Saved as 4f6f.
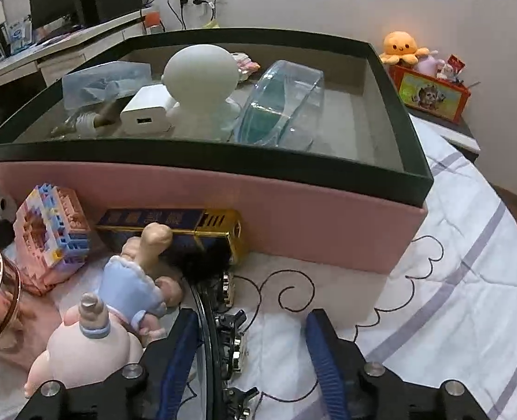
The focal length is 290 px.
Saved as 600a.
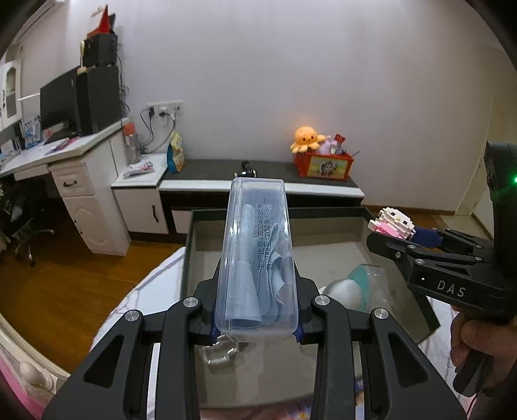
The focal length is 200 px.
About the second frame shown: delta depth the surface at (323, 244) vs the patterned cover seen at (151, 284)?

8 cm.

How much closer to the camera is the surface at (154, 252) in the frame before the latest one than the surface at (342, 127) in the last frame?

107 cm.

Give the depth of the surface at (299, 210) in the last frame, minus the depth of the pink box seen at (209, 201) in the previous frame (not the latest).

17 cm.

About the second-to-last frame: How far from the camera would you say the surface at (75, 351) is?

7 cm.

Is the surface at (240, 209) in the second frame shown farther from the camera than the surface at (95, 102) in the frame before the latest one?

Nope.

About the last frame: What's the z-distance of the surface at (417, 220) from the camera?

163 cm.

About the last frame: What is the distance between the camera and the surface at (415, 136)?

120 cm.

